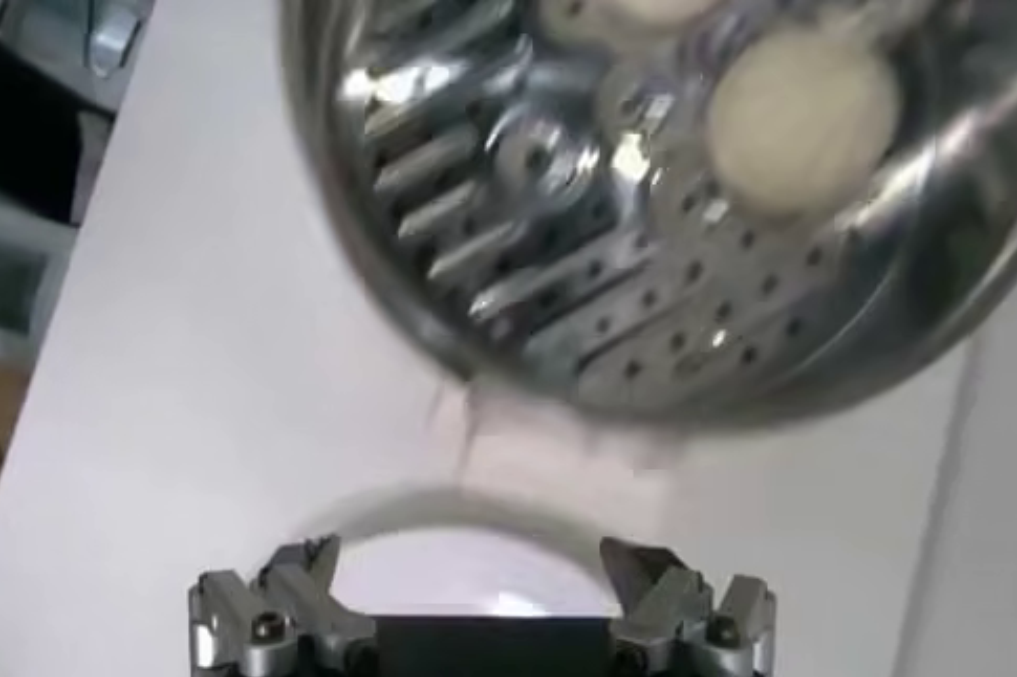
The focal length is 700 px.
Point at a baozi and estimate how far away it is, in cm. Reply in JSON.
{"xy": [804, 122], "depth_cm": 27.7}
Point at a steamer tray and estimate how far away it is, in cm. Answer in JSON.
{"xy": [600, 294], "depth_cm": 31.2}
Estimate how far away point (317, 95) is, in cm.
27.4
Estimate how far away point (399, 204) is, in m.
0.306
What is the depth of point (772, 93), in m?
0.283
